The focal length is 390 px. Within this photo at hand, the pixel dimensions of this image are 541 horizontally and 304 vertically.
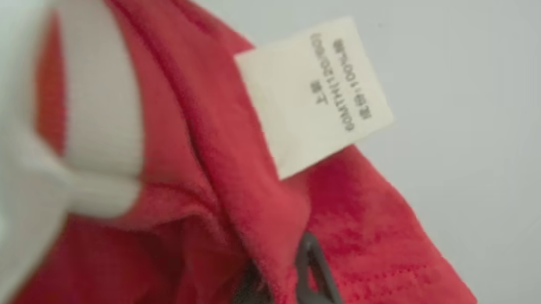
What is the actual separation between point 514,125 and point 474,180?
0.096m

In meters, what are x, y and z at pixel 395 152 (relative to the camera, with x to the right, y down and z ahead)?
(0.206, 0.001, 0.631)

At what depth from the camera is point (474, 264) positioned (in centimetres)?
59.3

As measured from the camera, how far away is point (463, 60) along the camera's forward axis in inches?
21.92

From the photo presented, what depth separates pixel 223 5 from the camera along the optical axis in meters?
0.749

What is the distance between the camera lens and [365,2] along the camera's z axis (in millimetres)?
616

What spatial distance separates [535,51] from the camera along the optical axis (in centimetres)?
50.6

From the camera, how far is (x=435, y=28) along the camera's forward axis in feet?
1.868

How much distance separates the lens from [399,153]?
62.9 centimetres

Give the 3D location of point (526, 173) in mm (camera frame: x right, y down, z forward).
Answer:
(372, 28, 534)

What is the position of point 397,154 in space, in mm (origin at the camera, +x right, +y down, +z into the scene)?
(209, 4, 630)

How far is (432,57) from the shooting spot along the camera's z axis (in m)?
0.577

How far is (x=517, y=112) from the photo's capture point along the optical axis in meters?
0.529
